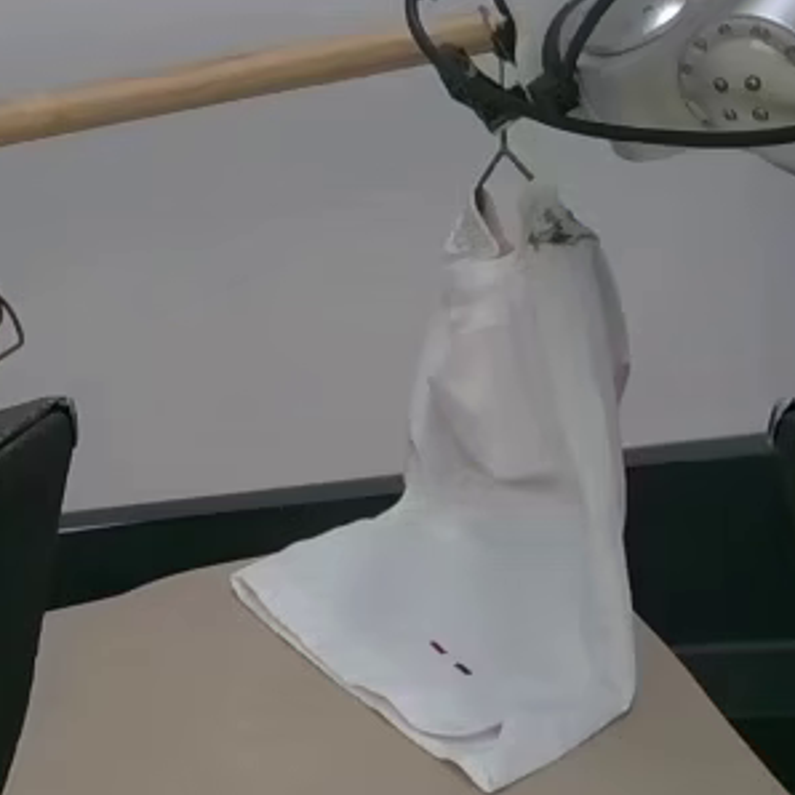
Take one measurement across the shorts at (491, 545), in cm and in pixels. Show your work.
True size: about 24.6 cm
Opposite edges: (384, 720), (626, 329)
Size in the image = sqrt((626 - 384)^2 + (720 - 329)^2) = 460 px
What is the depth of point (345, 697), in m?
0.524
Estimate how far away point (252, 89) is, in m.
0.655
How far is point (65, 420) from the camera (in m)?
0.102
